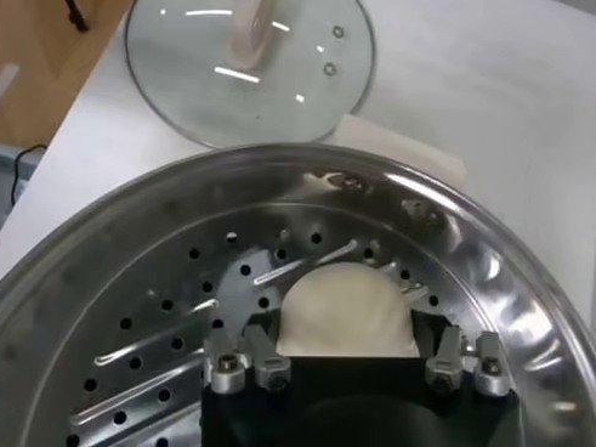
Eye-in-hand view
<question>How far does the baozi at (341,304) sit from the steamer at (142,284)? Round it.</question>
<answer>11 centimeters.</answer>
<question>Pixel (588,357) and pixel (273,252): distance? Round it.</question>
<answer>17 centimeters.</answer>
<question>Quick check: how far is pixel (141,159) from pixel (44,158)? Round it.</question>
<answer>9 centimeters.</answer>
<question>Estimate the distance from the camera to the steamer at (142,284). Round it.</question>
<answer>24 centimeters.</answer>
